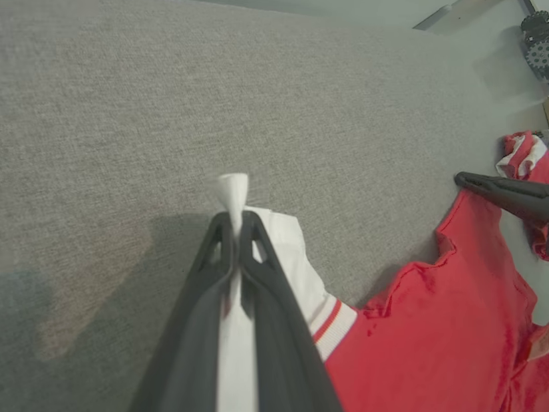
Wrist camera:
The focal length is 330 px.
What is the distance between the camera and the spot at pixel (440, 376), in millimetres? 231
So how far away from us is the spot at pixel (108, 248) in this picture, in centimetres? 12.7
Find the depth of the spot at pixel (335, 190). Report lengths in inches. 8.9
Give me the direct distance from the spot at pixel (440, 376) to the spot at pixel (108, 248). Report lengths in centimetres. 22.9
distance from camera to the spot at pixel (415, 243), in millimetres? 266
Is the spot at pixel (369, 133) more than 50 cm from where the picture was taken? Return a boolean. False
